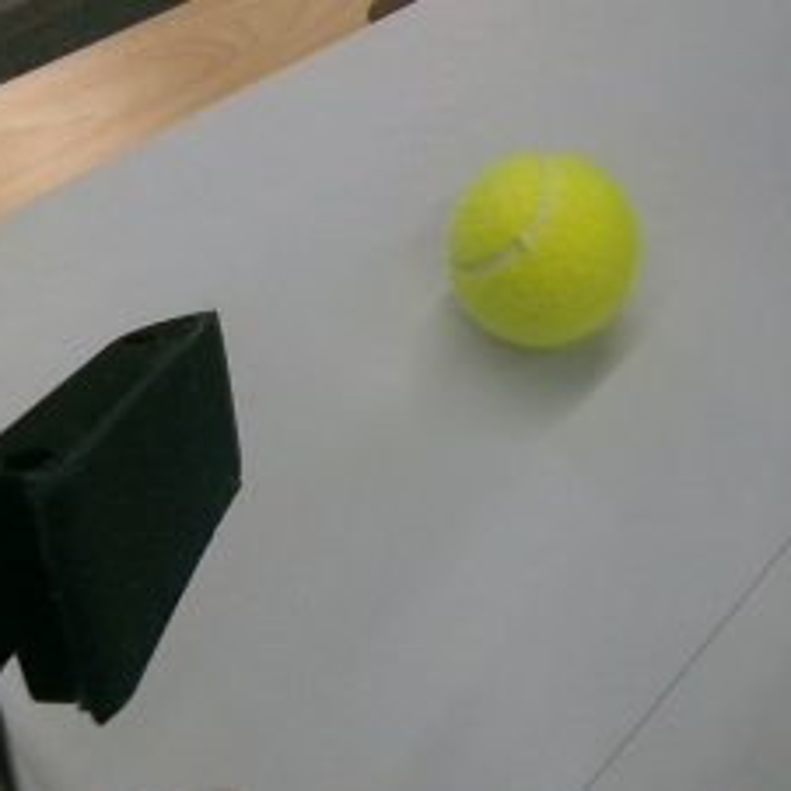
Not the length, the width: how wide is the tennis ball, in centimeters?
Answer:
6.1 centimeters
